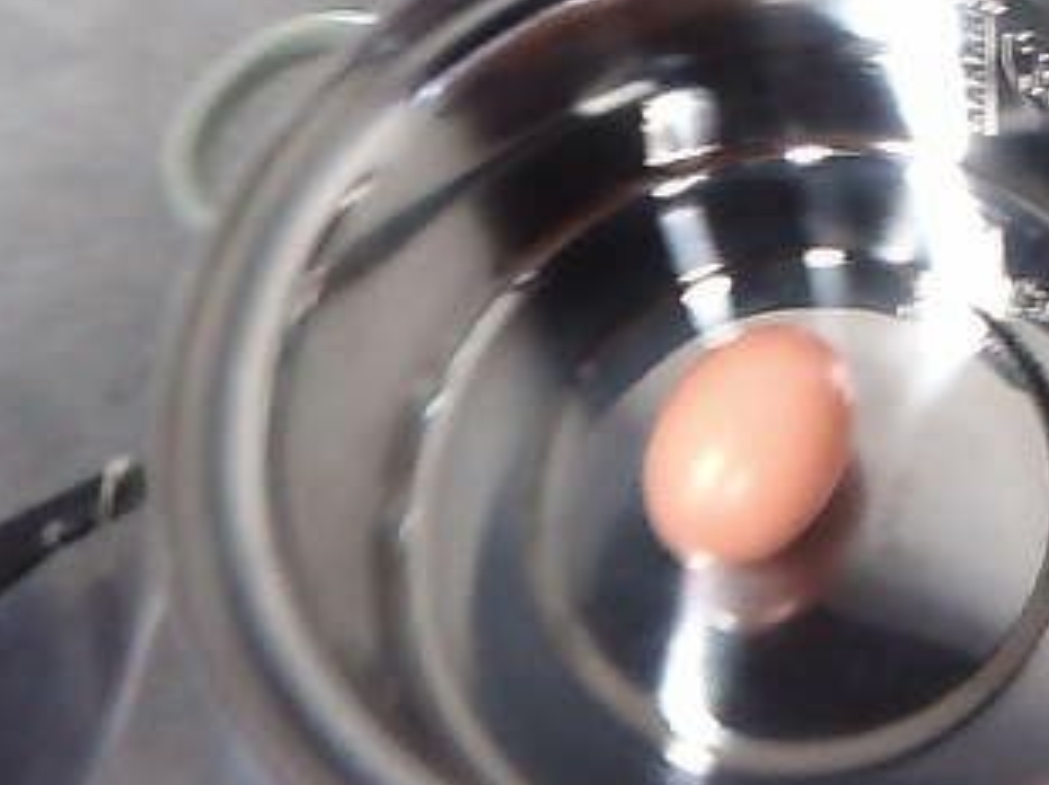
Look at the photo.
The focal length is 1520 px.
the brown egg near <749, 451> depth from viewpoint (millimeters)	333
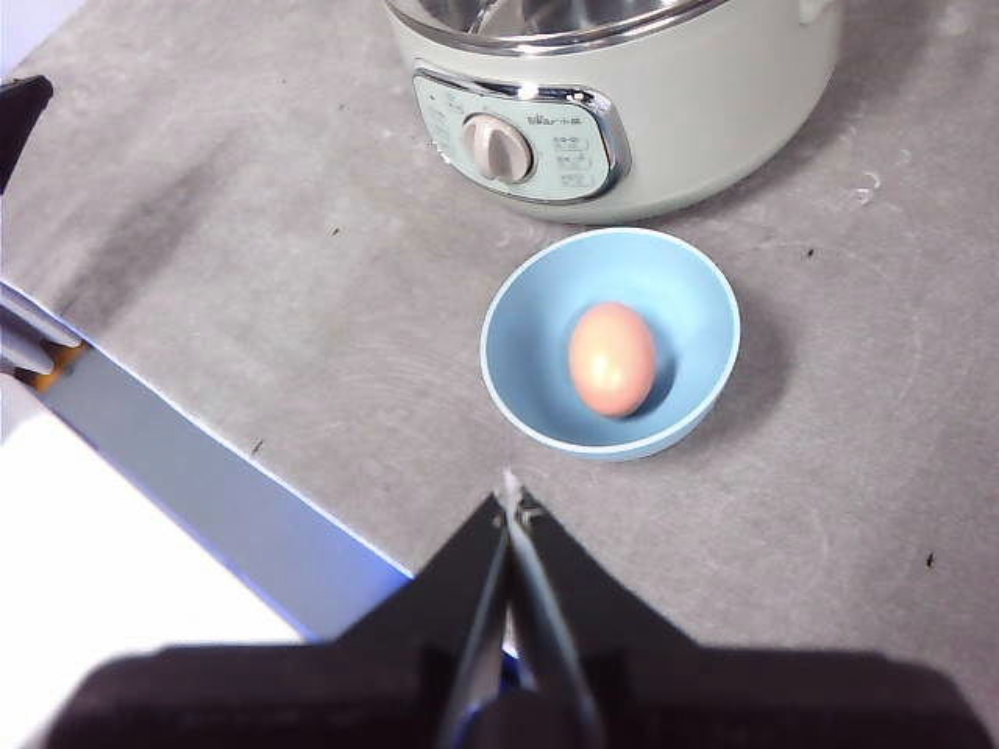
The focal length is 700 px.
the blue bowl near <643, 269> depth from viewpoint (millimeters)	362
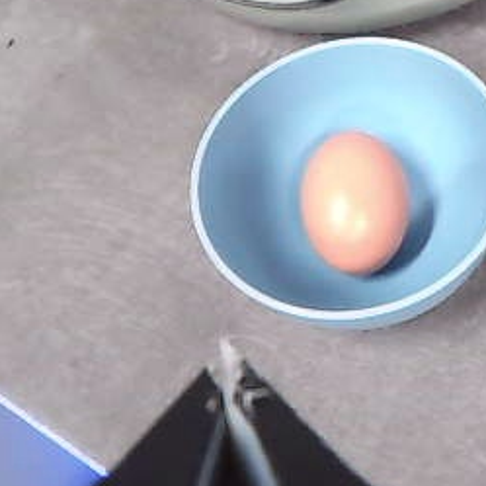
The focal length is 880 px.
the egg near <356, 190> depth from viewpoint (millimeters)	341
